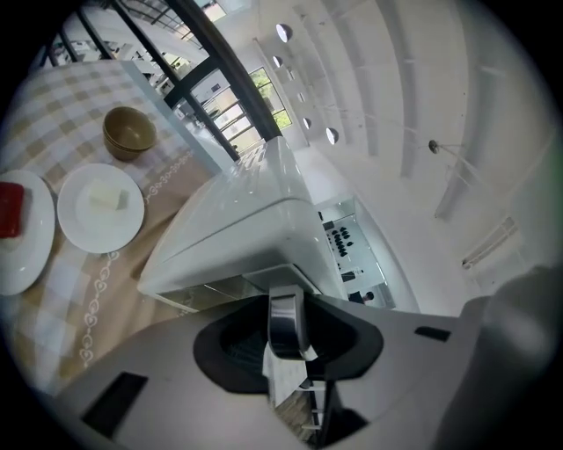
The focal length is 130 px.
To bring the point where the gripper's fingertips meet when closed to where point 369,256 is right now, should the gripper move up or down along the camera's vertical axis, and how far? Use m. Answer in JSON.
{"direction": "down", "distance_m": 0.904}

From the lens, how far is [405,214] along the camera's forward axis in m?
2.324

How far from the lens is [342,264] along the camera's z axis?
4.159m

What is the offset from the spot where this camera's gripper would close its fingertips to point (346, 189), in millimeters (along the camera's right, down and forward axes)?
(1849, -1177, 3548)

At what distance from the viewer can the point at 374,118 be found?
2.559 m

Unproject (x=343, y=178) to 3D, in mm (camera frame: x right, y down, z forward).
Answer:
(1931, -1563, 3939)

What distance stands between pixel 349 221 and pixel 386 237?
2.422 metres

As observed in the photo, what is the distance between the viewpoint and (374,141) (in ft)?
10.416

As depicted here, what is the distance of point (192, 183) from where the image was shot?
31.4 cm

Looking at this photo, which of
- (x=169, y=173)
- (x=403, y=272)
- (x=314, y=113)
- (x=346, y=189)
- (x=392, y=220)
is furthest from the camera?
(x=314, y=113)

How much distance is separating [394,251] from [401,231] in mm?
463

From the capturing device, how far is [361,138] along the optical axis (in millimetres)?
3560

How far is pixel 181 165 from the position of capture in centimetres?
28.8

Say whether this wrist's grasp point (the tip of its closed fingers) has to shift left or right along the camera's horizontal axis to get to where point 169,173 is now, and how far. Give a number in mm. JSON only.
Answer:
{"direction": "left", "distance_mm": 281}

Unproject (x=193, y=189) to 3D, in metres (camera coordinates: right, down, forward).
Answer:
(-0.245, -0.103, 0.315)

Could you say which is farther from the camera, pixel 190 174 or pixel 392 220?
pixel 392 220

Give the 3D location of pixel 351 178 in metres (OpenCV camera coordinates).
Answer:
(2.104, -1.504, 3.734)

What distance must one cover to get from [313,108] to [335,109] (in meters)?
1.298

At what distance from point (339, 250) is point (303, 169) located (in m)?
3.530

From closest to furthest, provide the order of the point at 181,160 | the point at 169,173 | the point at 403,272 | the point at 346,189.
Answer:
the point at 169,173 < the point at 181,160 < the point at 403,272 < the point at 346,189

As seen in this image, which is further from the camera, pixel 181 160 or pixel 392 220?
pixel 392 220

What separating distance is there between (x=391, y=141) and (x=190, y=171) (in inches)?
168.89

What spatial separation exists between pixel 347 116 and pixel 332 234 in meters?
4.293

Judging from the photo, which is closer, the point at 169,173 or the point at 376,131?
the point at 169,173

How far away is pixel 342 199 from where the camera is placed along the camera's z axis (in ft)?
12.540

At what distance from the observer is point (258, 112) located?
0.427m

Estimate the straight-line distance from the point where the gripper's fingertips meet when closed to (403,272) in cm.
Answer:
300.4
